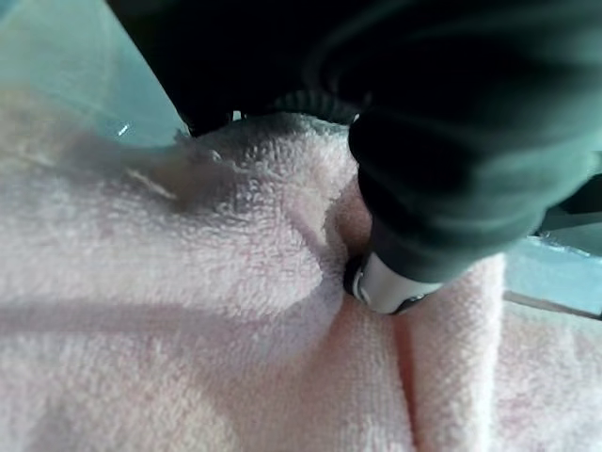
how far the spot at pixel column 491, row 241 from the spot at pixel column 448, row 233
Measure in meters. 0.01
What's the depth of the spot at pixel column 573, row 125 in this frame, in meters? 0.05
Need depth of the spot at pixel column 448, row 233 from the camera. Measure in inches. 3
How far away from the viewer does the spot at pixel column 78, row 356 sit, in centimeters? 12
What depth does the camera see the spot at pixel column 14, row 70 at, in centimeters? 18
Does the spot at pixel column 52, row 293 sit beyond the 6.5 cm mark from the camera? yep
